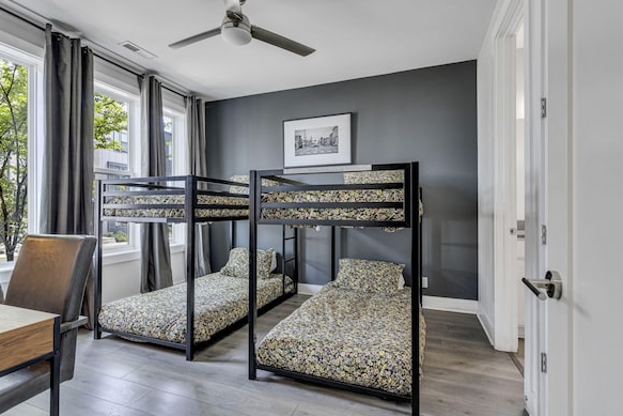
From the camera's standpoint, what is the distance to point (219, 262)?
174 inches

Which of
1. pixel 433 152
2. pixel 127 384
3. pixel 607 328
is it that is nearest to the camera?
pixel 607 328

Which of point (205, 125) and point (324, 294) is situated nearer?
point (324, 294)

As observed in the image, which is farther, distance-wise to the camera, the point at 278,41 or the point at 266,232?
the point at 266,232

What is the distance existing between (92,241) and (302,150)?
275cm

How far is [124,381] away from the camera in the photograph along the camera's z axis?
1.93m

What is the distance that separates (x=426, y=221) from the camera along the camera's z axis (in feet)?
11.2

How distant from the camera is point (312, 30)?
2.67 m

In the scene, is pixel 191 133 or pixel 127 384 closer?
pixel 127 384

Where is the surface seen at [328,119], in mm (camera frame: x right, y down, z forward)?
(204, -1089, 3761)

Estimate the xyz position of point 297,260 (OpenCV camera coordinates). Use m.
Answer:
(-0.18, 0.67, 3.92)

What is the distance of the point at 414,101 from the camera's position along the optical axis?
346cm

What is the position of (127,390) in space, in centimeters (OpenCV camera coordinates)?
(-112, 111, 182)

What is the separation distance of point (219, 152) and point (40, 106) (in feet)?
6.80

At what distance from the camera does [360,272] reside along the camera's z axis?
332 cm

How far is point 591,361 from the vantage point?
0.61 meters

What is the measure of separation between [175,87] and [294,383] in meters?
3.66

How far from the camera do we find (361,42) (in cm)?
286

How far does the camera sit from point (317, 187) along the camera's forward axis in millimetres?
1831

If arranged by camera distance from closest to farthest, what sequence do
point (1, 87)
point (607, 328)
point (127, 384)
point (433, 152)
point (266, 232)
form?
point (607, 328) < point (127, 384) < point (1, 87) < point (433, 152) < point (266, 232)

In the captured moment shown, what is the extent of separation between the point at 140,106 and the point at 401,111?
2968 millimetres

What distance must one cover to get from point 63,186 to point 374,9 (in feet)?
9.65

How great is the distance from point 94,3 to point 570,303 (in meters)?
3.23
